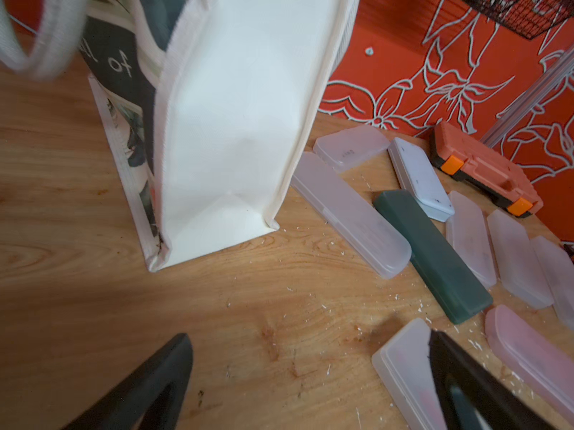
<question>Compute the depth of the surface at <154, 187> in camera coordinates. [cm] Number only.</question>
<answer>17.3</answer>
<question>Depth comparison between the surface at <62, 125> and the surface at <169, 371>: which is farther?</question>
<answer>surface at <62, 125></answer>
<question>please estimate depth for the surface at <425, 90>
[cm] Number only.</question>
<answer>57.8</answer>
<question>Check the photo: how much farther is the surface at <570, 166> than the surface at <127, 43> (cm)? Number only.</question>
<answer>40.0</answer>
